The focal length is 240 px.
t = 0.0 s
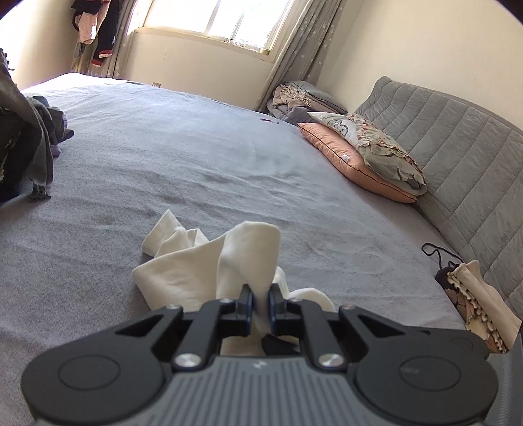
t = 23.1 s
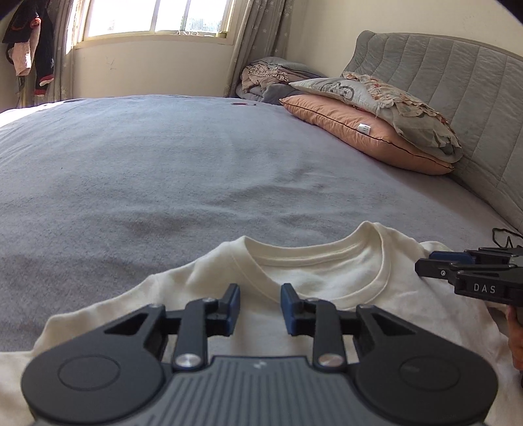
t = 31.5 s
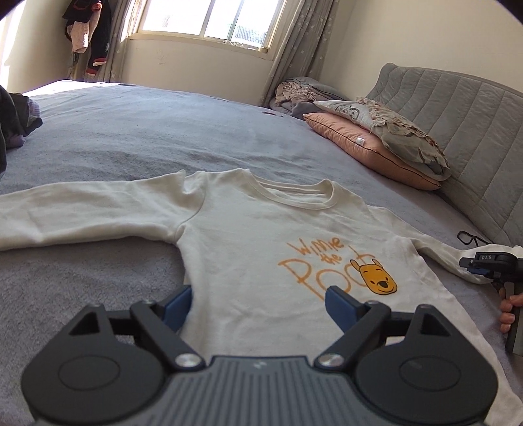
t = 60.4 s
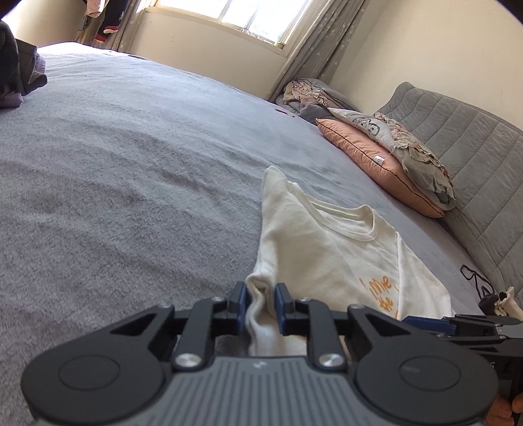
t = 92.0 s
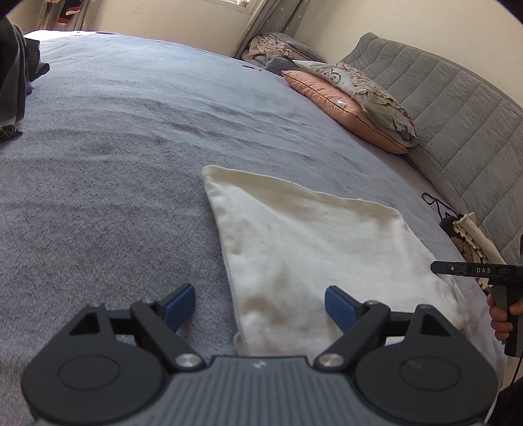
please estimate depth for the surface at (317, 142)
around 48.1 centimetres
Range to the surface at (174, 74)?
around 48.1 centimetres
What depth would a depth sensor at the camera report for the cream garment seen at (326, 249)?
around 21.6 centimetres
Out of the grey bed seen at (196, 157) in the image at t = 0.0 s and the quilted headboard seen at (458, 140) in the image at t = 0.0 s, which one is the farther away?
the quilted headboard
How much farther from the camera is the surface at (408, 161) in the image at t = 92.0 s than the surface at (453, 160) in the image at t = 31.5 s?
18.8 centimetres
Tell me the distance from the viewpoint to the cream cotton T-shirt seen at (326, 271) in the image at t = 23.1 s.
around 19.3 centimetres
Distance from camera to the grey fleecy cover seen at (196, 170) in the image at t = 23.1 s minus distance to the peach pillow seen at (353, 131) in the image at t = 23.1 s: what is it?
around -27.8 centimetres
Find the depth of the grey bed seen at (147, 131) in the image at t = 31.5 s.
around 43.8 centimetres
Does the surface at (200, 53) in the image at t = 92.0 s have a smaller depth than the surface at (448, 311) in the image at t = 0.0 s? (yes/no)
no
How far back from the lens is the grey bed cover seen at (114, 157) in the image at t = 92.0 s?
around 19.7 centimetres
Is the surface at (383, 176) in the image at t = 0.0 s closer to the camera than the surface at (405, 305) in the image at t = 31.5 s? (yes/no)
no
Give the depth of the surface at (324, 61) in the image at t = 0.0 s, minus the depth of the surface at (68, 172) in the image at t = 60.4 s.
189.6 centimetres
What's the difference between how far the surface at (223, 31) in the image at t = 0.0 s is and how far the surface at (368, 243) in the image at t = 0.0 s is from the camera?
around 133.4 centimetres
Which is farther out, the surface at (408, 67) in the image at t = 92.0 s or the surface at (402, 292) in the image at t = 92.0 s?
the surface at (408, 67) in the image at t = 92.0 s
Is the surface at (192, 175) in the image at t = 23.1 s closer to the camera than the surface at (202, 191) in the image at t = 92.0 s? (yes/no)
no
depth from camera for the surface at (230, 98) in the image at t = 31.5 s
around 210.7 centimetres
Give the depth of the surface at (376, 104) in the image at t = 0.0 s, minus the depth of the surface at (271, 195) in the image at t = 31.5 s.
103.3 centimetres
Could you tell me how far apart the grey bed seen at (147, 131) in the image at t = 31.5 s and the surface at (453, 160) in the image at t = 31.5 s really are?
around 106.3 centimetres
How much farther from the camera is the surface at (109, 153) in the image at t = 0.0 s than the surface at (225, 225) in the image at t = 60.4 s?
23.8 centimetres
